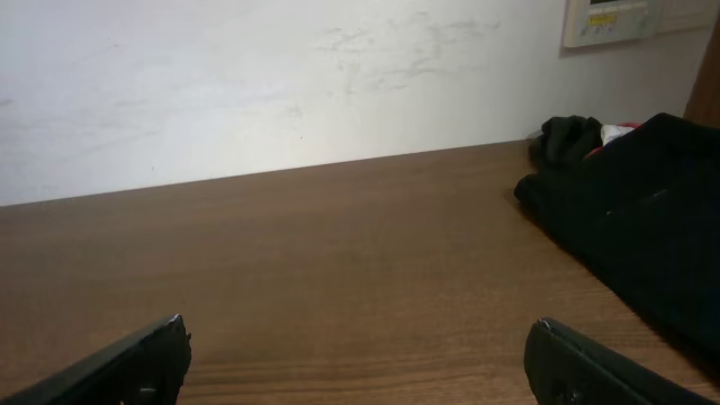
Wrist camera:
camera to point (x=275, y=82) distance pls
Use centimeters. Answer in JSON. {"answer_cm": 56.7}
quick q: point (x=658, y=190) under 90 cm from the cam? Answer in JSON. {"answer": true}
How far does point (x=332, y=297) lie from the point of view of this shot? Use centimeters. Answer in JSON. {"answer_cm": 35.2}
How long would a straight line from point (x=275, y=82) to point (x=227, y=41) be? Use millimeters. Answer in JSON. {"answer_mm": 88}
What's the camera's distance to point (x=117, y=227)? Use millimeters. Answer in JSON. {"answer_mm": 530}
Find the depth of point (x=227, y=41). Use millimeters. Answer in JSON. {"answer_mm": 535}
